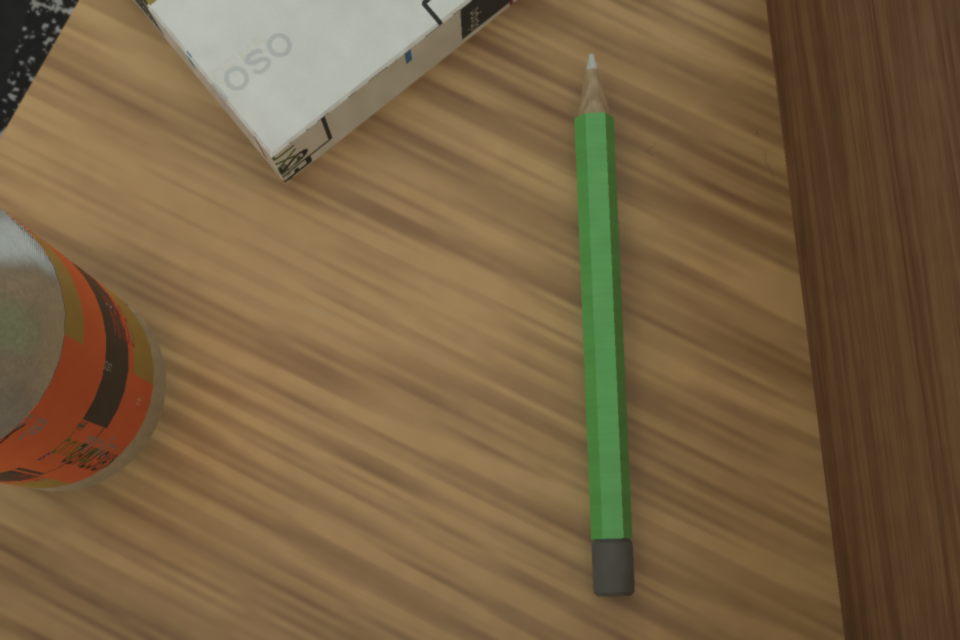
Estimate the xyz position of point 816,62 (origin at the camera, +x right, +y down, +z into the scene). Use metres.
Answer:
(0.081, -0.062, 0.364)

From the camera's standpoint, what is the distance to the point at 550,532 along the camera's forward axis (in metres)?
0.392

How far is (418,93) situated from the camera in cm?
41.2

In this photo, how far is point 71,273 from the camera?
324mm

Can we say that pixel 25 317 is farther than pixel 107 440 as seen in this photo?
No

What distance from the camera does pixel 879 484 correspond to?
34.0 cm

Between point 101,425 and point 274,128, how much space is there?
0.087m

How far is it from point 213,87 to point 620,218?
0.112 m

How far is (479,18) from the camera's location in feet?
1.331

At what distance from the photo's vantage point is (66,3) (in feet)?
4.114

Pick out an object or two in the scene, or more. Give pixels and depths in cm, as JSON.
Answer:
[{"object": "pencil", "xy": [603, 343], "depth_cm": 39.0}]

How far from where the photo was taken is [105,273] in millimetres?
405

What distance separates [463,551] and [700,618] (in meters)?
0.063

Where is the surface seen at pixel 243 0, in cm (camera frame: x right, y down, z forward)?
(-6.0, -8.2, 38.9)

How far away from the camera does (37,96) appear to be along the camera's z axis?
16.26 inches

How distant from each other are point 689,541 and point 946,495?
10.9 cm

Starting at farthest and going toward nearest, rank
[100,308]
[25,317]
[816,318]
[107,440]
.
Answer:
[816,318], [107,440], [100,308], [25,317]

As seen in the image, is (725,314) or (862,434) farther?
(725,314)
